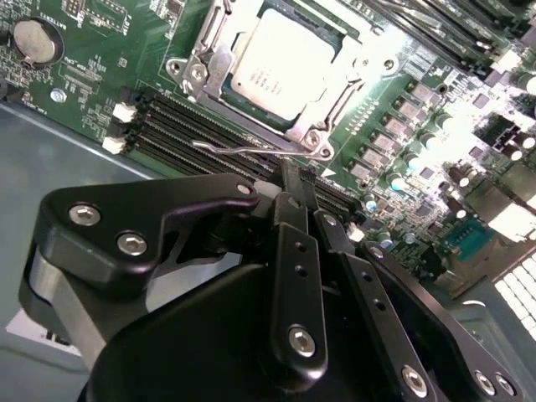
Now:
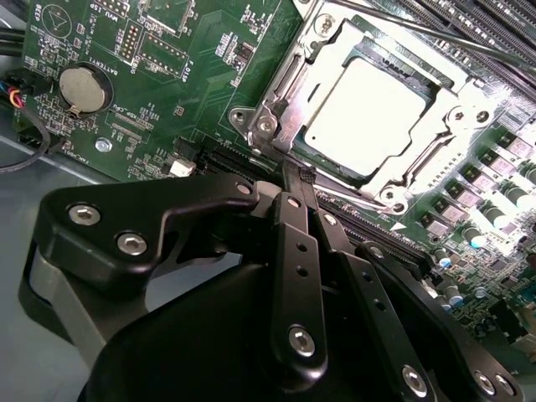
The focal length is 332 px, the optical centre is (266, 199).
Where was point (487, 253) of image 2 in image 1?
[411, 199]
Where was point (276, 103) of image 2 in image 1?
[204, 52]
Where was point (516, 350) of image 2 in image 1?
[440, 288]
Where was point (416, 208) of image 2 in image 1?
[342, 155]
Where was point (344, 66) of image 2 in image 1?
[259, 16]
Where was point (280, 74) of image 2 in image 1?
[205, 25]
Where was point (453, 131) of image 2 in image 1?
[362, 77]
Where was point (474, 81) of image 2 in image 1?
[375, 30]
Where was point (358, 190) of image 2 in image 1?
[286, 135]
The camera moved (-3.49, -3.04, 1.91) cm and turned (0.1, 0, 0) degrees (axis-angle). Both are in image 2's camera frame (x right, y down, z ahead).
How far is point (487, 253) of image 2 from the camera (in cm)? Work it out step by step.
Match in image 1: (411, 199)
Lens distortion: small
Corrected for the turn = (411, 199) rotated by (-0.1, 0, 0) degrees = (411, 200)
Disparity in x = 411 − 487 = -76 px
Pixels from centre = 411 − 266 = 145 px
Depth = (focal length × move right − pixels from centre × move ahead) ÷ disparity = (332 × (-3.49) − 145 × 1.91) ÷ (-76) = (-1158.68 − 276.95) ÷ (-76) = -1435.63 ÷ (-76) = 18.9 cm
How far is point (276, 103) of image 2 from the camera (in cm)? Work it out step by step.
Match in image 1: (204, 52)
Lens distortion: small
Corrected for the turn = (204, 52) rotated by (-0.1, 0, 0) degrees = (204, 53)
Disparity in x = 204 − 276 = -72 px
Pixels from centre = 204 − 266 = -62 px
Depth = (focal length × move right − pixels from centre × move ahead) ÷ disparity = (332 × (-3.49) − (-62) × 1.91) ÷ (-72) = (-1158.68 − (-118.42)) ÷ (-72) = -1040.26 ÷ (-72) = 14.4 cm
